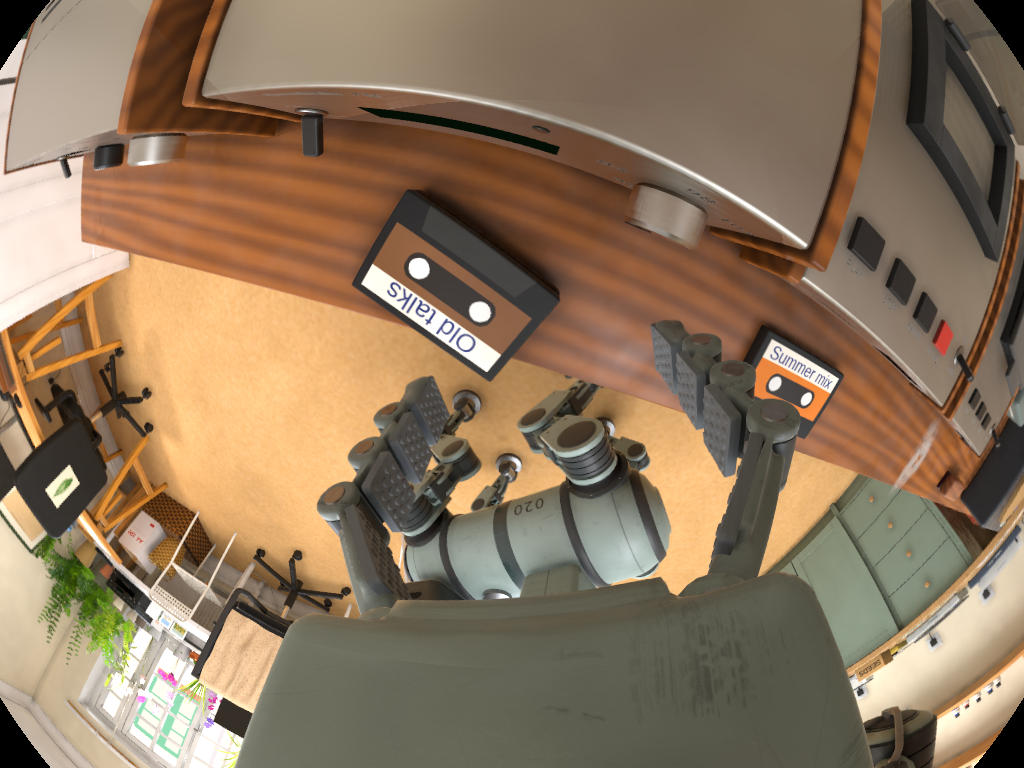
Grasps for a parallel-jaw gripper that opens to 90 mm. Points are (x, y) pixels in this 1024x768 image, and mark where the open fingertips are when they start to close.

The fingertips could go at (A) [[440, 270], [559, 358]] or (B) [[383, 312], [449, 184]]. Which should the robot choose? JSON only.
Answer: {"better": "B", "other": "finger_hits_object"}

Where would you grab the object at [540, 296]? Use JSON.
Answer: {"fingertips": [[418, 337], [502, 221]]}

